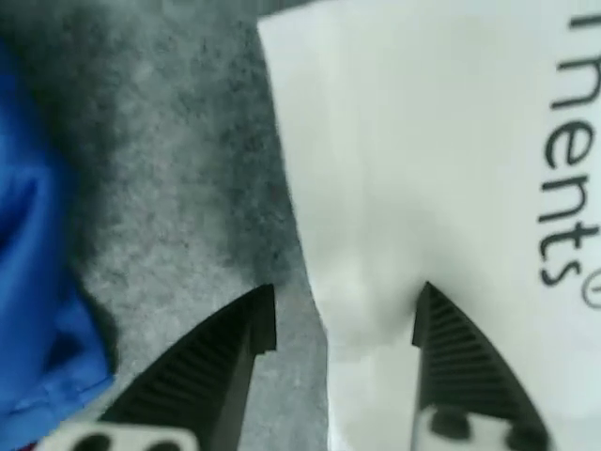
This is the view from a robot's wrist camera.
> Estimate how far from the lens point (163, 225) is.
114 mm
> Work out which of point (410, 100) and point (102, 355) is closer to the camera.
Point (410, 100)
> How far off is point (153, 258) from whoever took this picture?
118 mm
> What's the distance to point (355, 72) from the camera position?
101 mm
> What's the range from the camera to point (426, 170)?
111 mm
